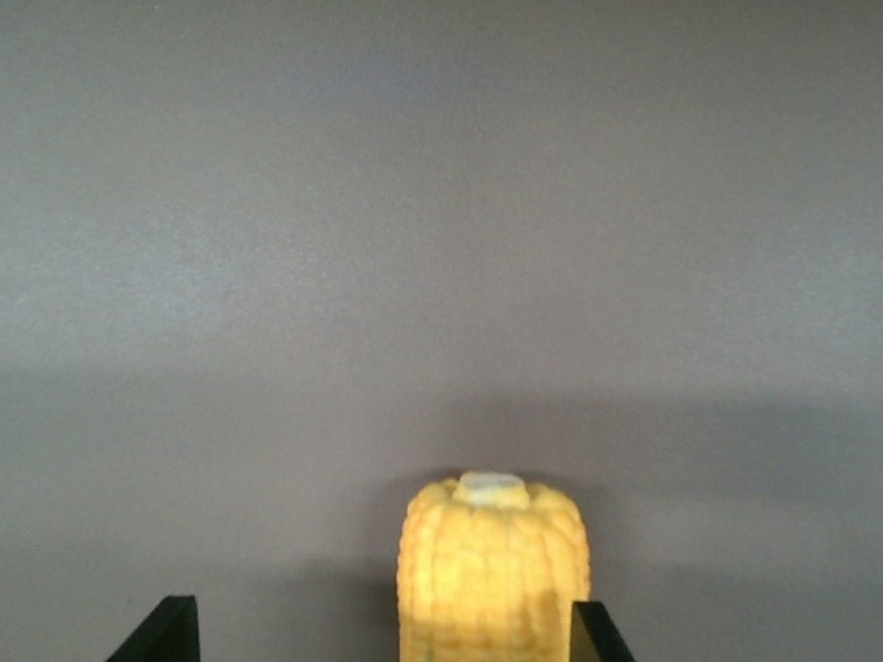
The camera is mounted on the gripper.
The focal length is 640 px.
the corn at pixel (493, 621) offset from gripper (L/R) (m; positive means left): -0.026
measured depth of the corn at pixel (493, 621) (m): 0.153
